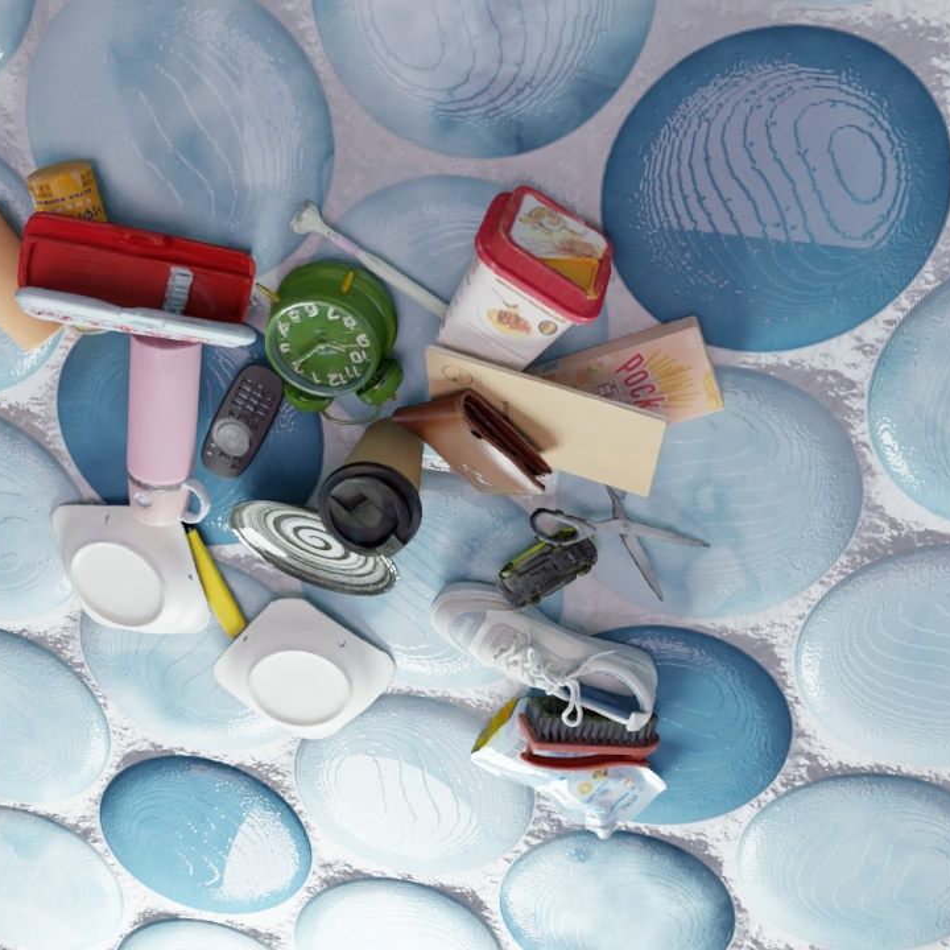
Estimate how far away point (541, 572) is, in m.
1.156
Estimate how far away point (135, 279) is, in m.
0.983
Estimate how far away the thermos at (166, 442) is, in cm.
115.3
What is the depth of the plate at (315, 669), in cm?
129.5
